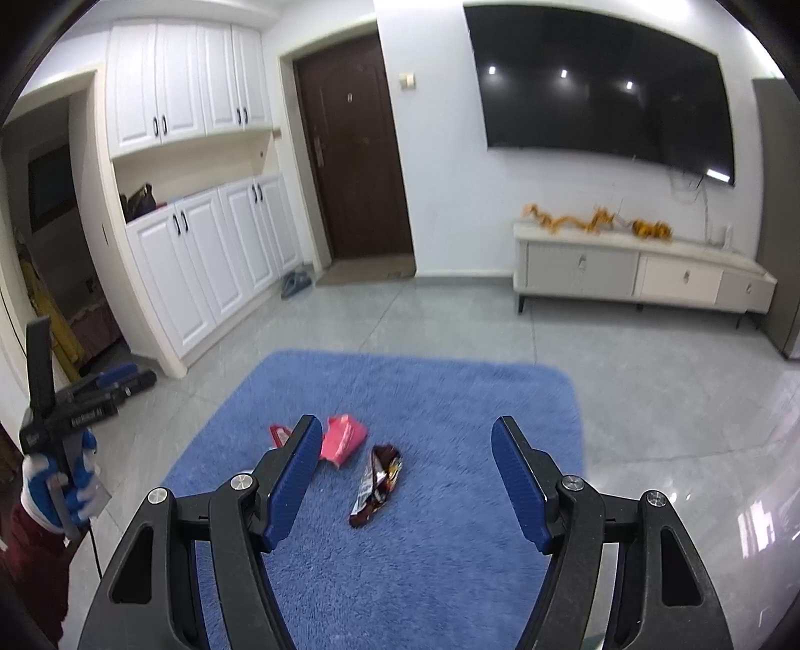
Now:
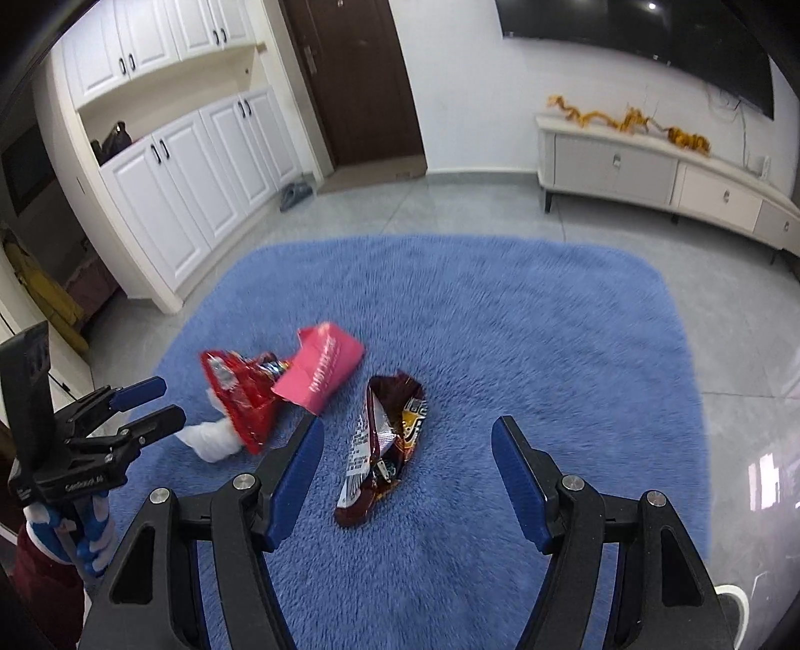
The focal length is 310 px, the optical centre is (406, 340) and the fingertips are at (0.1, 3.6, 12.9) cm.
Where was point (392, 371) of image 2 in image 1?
[384, 444]
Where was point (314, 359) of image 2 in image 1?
[339, 435]
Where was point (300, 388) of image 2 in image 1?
[331, 452]
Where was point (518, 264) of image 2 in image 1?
[465, 380]
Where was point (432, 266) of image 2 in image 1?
[410, 381]
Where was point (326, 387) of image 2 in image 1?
[346, 452]
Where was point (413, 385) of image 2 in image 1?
[395, 451]
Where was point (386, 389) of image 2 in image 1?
[381, 452]
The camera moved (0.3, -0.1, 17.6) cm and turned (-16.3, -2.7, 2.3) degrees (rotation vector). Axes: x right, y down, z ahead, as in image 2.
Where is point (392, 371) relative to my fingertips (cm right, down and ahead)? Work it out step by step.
Same point in image 1: (384, 444)
Lens distortion: too large to triangulate
Depth by eye ~ 23.6 cm
Right of the camera = (x - centre x) * depth / focal length = (392 - 406) * 23.6 / 310 = -1.1 cm
Down from the camera = (y - centre y) * depth / focal length = (371 - 340) * 23.6 / 310 = 2.4 cm
Offset = (right, down, depth) - fingertips = (-1.1, 2.4, 23.6) - (0.1, 3.6, 12.9) = (-1.2, -1.2, 10.7) cm
Between the fingers? no
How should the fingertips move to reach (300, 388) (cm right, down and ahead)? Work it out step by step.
Same point in image 1: (331, 452)
Lens distortion: small
Corrected for the turn = (331, 452) rotated by (16.3, 2.7, -2.3) degrees = (353, 361)
Parallax in x = 353 - 300 = 53 px
Pixels from centre = 353 - 406 = -53 px
Depth = (focal length * move right - pixels from centre * move ahead) / parallax = (310 * 0.3 - (-53) * 17.6) / 53 = (93 - (-932.8)) / 53 = 1025.8 / 53 = 19.4 cm
Right of the camera ~ -7.0 cm
Down from the camera ~ 3.1 cm
Offset = (right, down, depth) - fingertips = (-7.0, 3.1, 19.4) - (0.1, 3.6, 12.9) = (-7.1, -0.5, 6.5) cm
Between the fingers? no
